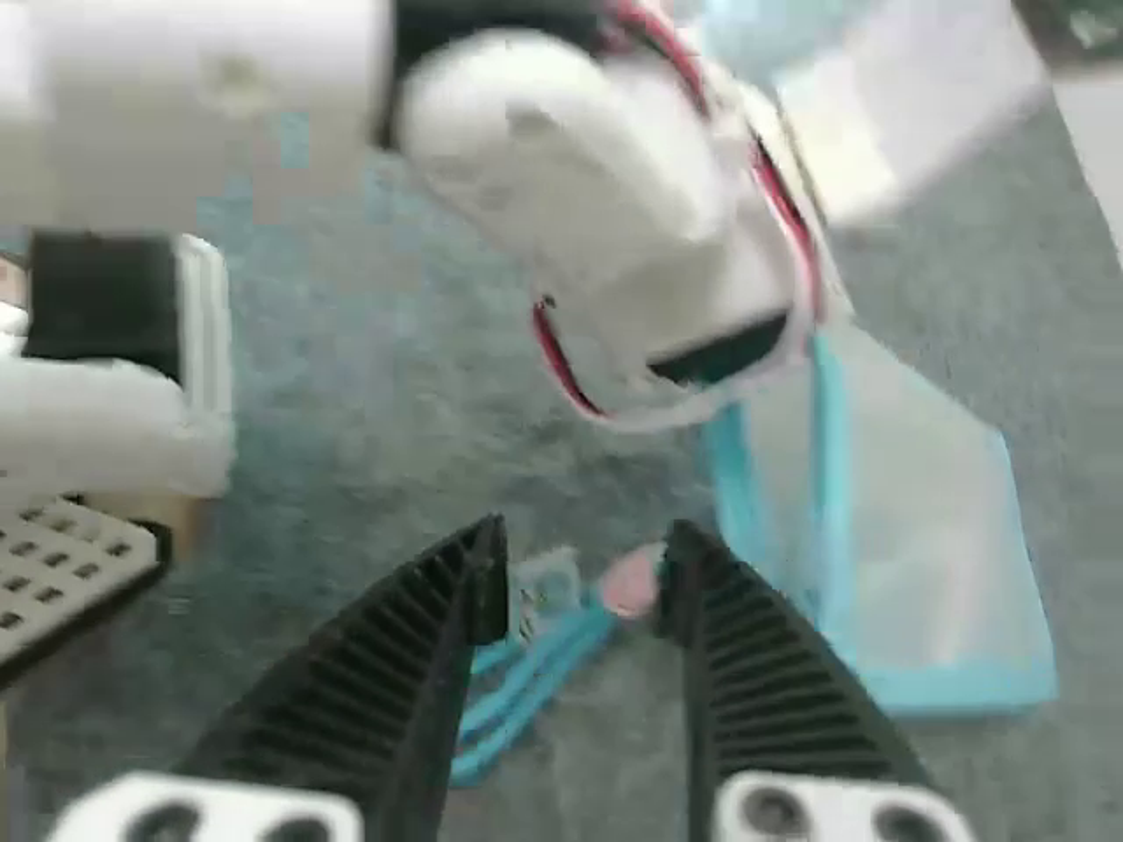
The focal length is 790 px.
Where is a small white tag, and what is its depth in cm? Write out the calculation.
Location: (548, 588)
Edges: (546, 553), (546, 632)
Span in pixels = 632 − 553 = 79 px
True span ≈ 2.8 cm
Distance = focal length × true span ÷ span in pixels = 790 × 2.8 ÷ 79 = 28.0 cm
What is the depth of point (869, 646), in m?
0.321
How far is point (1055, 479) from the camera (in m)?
0.386
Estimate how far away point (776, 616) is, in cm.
10.8
